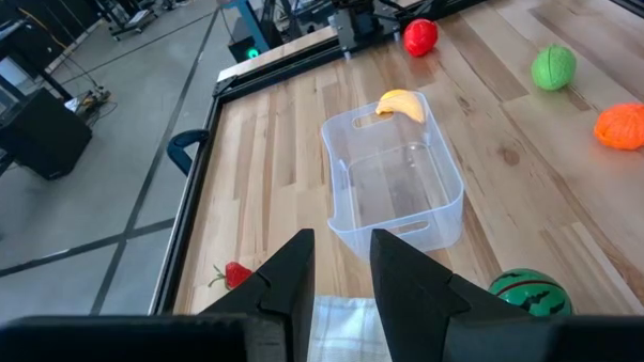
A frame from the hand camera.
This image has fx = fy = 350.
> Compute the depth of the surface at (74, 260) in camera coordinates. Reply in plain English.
The distance between the lens and the surface at (74, 260) is 91.2 in.
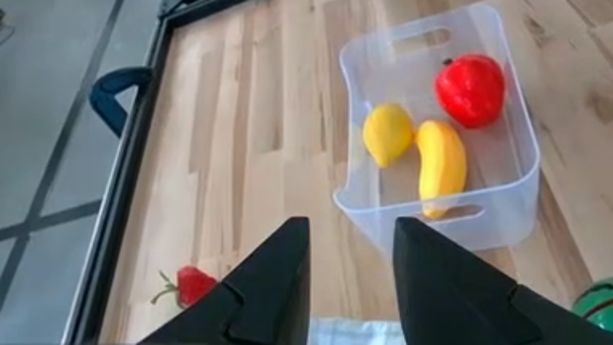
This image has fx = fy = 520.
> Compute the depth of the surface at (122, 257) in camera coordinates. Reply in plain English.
The distance between the lens and the surface at (122, 257) is 21.6 in.
